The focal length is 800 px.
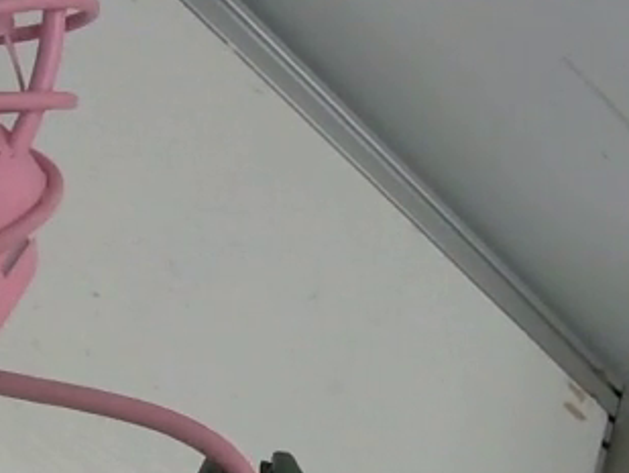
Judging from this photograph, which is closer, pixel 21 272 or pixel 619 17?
pixel 21 272

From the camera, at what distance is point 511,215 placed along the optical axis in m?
0.710

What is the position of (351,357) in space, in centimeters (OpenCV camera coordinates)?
(2.6, 8.8, 57.4)

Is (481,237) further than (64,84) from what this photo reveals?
Yes

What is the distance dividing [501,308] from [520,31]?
24.1cm

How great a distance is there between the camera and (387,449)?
1.879 ft

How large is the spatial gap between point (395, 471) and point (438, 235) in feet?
0.692

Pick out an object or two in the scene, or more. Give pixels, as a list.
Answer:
- thin pink cable (58,388)

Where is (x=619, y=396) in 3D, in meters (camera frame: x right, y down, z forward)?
(0.304, 0.160, 0.805)

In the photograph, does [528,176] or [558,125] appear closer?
[558,125]

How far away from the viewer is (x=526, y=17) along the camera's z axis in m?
0.576

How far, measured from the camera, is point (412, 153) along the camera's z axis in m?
0.701

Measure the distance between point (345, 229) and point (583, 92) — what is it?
194 millimetres

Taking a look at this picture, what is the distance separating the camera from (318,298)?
571mm

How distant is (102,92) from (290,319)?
19.1 cm

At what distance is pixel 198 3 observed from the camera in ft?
1.957

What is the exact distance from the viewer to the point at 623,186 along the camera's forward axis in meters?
0.647

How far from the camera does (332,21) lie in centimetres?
63.3
